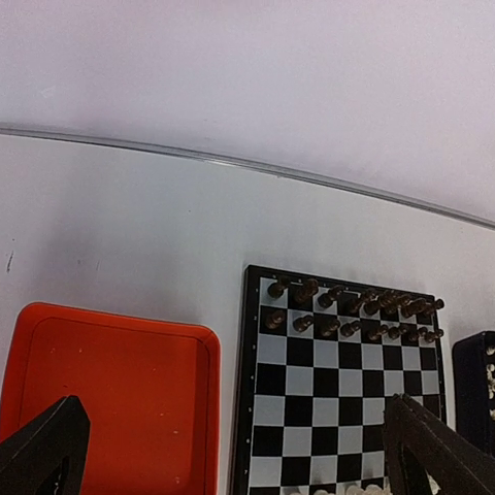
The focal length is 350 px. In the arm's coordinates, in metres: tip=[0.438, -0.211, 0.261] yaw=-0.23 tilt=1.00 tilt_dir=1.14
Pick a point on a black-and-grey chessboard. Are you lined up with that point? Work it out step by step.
Black-and-grey chessboard: at (314, 394)
Where the gripper would land if it went straight down: (155, 423)
Offset right in the image ~ 0.160 m
Offset up in the image ~ 0.033 m
Image right, in the arm's axes = (cos(yaw), sin(yaw)) = (cos(-0.23), sin(-0.23)) = (0.974, -0.228)
Image up, in the arm's axes = (-sin(yaw), cos(yaw)) = (0.228, 0.974)
Move = offset right * image right + offset up * image up = 0.160 * (0.974, -0.228) + 0.033 * (0.228, 0.974) = (0.163, -0.004) m
New position = tip + move = (0.438, -0.211) + (0.163, -0.004) = (0.601, -0.215) m
Length of the move = sqrt(0.163**2 + (-0.004)**2) = 0.163 m
Lined up (within 0.02 m)? 0.163 >= 0.02, so no
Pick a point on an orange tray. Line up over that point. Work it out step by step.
Orange tray: at (142, 375)
Where the gripper would land if it went straight down: (155, 423)
Offset right in the image ~ -0.016 m
Offset up in the image ~ 0.048 m
Image right, in the arm's axes = (cos(yaw), sin(yaw)) = (cos(-0.23), sin(-0.23)) = (0.974, -0.228)
Image up, in the arm's axes = (-sin(yaw), cos(yaw)) = (0.228, 0.974)
Move = offset right * image right + offset up * image up = -0.016 * (0.974, -0.228) + 0.048 * (0.228, 0.974) = (-0.005, 0.050) m
New position = tip + move = (0.438, -0.211) + (-0.005, 0.050) = (0.433, -0.161) m
Length of the move = sqrt((-0.005)**2 + 0.050**2) = 0.050 m
Already lined up (within 0.02 m)? 0.050 >= 0.02, so no
